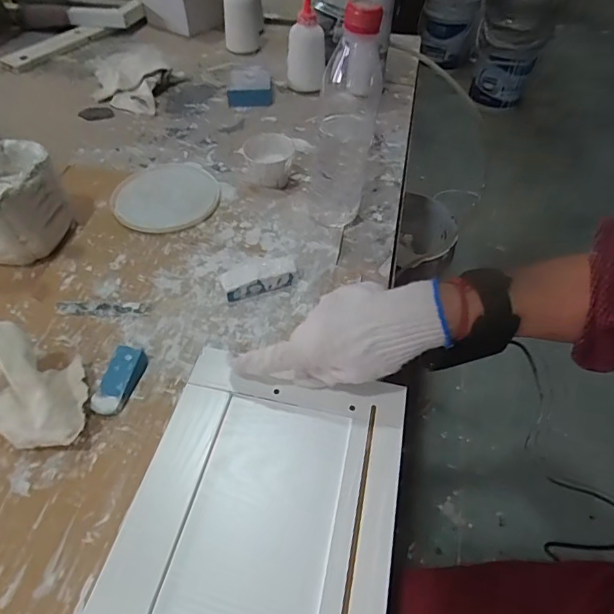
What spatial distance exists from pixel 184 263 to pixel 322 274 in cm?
14.8

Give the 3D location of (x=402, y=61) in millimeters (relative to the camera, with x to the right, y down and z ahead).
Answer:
(161, -414, 787)

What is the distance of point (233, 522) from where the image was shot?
343 mm

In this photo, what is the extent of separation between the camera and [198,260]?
498 millimetres

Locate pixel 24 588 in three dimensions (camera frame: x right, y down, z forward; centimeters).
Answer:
(-18.1, 18.1, 29.9)

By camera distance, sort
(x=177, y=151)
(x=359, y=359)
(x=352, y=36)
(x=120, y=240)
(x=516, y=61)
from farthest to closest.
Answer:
(x=516, y=61)
(x=177, y=151)
(x=120, y=240)
(x=352, y=36)
(x=359, y=359)

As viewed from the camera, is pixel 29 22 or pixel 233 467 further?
pixel 29 22

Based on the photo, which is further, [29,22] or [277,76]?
[29,22]

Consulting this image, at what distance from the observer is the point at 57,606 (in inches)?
11.52

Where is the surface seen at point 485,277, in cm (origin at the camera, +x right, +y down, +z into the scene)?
(13.0, -2.1, 33.8)

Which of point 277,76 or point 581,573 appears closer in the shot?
point 581,573

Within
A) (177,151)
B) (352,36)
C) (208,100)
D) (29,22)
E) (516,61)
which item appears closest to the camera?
(352,36)

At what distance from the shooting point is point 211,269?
19.28 inches

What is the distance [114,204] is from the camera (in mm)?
546

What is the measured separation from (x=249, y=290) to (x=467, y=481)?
909 millimetres

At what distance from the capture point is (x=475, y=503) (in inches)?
43.22

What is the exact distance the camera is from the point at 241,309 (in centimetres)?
45.2

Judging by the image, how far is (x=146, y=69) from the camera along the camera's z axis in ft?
2.467

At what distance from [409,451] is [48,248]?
95.8 centimetres

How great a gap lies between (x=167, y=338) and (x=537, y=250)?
167.2cm

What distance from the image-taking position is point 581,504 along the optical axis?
1.094 m

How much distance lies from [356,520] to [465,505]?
0.873 metres

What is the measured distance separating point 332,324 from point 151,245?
0.875 feet
